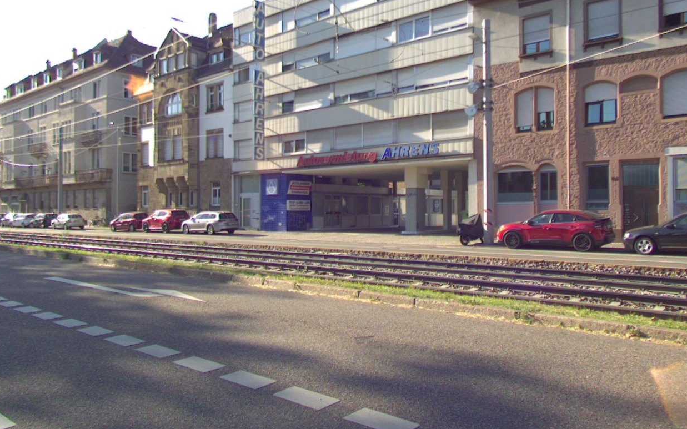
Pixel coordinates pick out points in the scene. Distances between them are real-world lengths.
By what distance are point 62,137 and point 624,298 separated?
60.8 meters

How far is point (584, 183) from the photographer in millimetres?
24878

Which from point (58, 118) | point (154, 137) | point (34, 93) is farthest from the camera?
point (34, 93)

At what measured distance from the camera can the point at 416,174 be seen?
3252cm

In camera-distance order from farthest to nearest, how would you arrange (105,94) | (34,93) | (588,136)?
(34,93)
(105,94)
(588,136)

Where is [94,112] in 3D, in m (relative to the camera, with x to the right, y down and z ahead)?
(-25.46, -10.15, 55.74)

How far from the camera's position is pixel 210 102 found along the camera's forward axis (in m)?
43.4

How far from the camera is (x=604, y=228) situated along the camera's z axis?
20.3 metres

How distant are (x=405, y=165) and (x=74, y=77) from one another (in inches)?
1769

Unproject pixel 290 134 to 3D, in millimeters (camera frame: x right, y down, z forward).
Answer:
(-3596, -5222, 36851)

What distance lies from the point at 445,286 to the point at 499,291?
1178 mm

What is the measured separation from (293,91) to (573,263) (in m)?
25.1

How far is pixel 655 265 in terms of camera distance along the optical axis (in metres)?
14.7

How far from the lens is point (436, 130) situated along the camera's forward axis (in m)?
29.9

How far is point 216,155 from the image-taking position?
42.6 metres

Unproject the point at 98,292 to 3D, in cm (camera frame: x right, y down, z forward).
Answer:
(-417, 129, 936)

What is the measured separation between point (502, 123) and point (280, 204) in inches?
648

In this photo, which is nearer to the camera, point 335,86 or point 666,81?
point 666,81

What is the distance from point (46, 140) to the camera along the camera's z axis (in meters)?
63.6

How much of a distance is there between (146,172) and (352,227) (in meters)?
19.9

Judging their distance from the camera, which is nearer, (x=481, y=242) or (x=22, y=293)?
(x=22, y=293)

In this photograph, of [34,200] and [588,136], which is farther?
[34,200]

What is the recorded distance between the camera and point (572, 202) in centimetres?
2516
